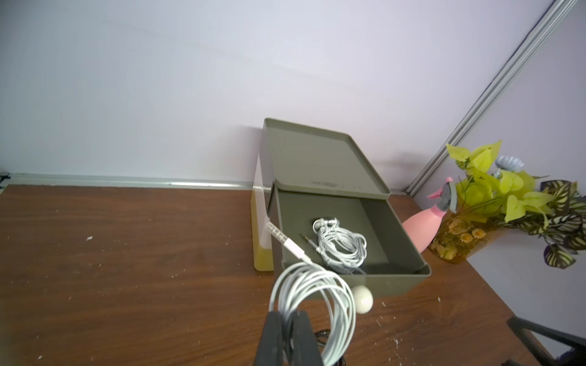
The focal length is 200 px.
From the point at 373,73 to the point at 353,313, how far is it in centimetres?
52.9

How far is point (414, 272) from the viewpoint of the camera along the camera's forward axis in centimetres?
28.2

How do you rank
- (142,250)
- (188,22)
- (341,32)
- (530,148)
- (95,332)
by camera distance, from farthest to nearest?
(530,148) → (341,32) → (142,250) → (188,22) → (95,332)

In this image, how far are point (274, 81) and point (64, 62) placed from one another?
350 millimetres

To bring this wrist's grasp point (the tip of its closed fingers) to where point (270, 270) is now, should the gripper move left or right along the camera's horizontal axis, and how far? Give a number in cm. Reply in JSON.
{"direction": "left", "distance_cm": 4.8}

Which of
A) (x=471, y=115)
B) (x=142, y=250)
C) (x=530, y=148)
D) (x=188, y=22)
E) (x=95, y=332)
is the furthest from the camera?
(x=471, y=115)

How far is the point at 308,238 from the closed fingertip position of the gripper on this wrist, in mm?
209

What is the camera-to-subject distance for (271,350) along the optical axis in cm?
6.9

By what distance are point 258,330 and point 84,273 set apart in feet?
0.975

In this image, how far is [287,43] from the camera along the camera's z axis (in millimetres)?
400

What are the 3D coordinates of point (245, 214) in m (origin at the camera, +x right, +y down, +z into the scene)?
(-0.119, 0.037, 0.514)

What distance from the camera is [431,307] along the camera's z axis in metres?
0.475

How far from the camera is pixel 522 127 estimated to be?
1.812 feet

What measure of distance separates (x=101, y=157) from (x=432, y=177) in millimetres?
988

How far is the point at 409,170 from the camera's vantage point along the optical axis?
0.771m

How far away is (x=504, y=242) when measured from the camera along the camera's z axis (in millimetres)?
573

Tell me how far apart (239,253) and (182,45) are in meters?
0.376

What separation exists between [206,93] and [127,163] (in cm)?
24.4

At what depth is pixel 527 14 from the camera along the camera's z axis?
19.70 inches

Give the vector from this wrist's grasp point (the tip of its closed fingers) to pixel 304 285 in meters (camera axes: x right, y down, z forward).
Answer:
(0.005, -0.011, 0.006)

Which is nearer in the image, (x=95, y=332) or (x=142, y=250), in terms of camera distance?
(x=95, y=332)

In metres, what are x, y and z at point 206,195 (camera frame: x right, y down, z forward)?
(-0.221, -0.007, 0.521)

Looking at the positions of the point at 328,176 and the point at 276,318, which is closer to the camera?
the point at 276,318

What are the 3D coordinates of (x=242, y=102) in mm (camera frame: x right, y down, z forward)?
(-114, -199, 456)

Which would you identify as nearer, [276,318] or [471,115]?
[276,318]

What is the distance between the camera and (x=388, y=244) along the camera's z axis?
0.328 metres

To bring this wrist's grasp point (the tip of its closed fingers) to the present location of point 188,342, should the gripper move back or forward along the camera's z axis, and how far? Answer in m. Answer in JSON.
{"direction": "forward", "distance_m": 0.212}
